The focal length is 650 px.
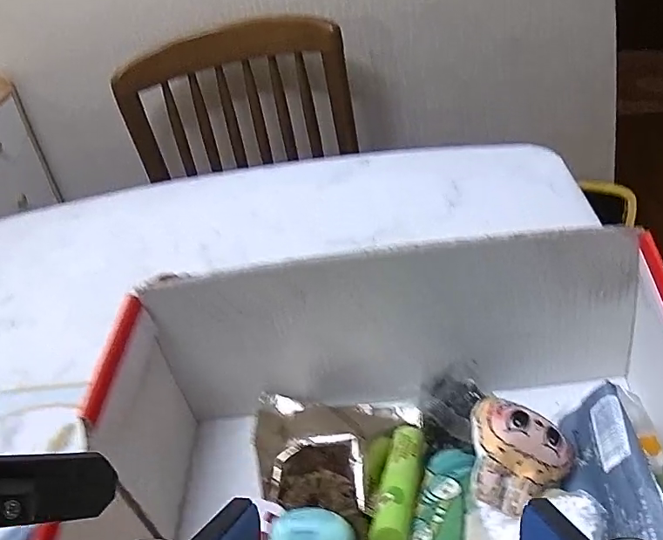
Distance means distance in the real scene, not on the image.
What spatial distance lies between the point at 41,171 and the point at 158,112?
0.36 meters

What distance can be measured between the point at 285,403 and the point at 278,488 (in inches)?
3.16

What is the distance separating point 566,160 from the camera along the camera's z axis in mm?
1373

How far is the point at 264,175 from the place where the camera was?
0.67m

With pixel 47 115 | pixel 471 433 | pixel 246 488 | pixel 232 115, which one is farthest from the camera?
pixel 47 115

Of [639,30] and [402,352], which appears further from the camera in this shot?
[639,30]

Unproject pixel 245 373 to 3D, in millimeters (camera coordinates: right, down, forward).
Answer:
(-52, 61, 382)

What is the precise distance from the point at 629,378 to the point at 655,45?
2790 mm

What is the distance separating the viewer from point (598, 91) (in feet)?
4.17

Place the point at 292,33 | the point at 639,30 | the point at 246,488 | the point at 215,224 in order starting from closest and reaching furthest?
the point at 246,488 < the point at 215,224 < the point at 292,33 < the point at 639,30

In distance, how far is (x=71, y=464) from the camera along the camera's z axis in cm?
16.1

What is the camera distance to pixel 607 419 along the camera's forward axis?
0.27 meters

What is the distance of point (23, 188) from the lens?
4.356 feet

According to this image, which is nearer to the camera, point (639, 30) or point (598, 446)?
point (598, 446)

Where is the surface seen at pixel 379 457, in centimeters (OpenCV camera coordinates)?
(2.3, 9.3, 31.7)

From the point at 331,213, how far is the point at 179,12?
2.816 ft

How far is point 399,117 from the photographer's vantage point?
134.6 centimetres

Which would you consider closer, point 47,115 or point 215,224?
point 215,224

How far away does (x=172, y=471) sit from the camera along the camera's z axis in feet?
1.17

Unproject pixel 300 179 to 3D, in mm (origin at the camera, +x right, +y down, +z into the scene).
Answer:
(-32, -91, 649)

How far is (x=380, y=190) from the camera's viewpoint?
59.9 centimetres

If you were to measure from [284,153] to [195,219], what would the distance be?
2.333 ft

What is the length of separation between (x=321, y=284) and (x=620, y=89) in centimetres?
245.9
